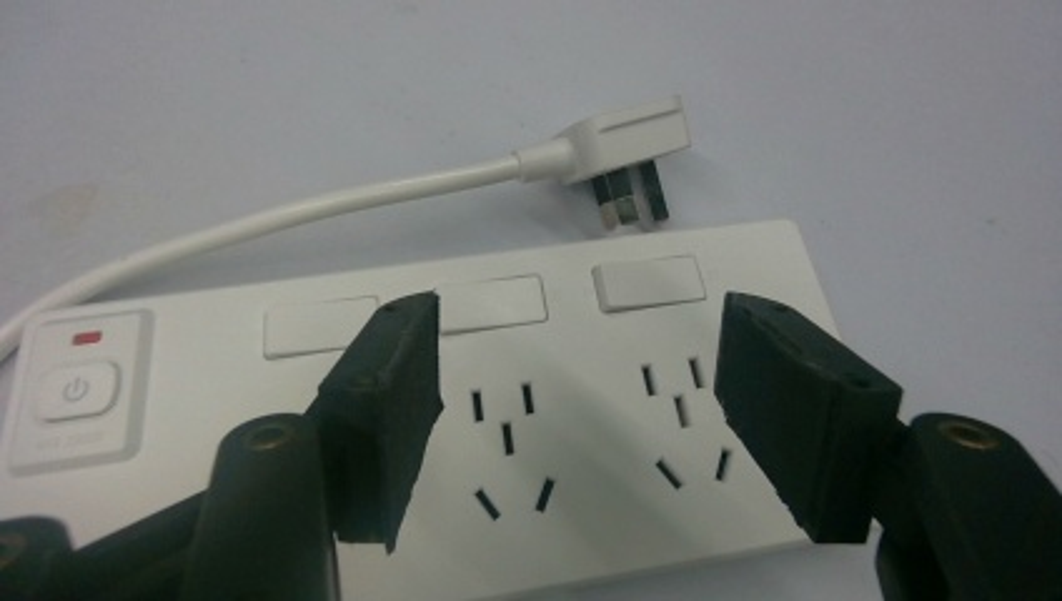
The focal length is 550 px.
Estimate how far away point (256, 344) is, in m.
0.140
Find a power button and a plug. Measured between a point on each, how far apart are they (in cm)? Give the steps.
Power button: pixel (78, 389), depth ≈ 13.2 cm
Plug: pixel (607, 148), depth ≈ 15.5 cm
Offset across the image ≈ 14.8 cm
Depth offset = 15.5 - 13.2 = 2.3 cm
Total distance = √(offset across the image² + depth offset²) = √(14.8² + 2.3²) = 15.0 cm
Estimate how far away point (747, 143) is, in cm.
19.9
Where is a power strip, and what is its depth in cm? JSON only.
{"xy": [592, 482], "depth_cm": 13.0}
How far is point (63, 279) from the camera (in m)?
0.171
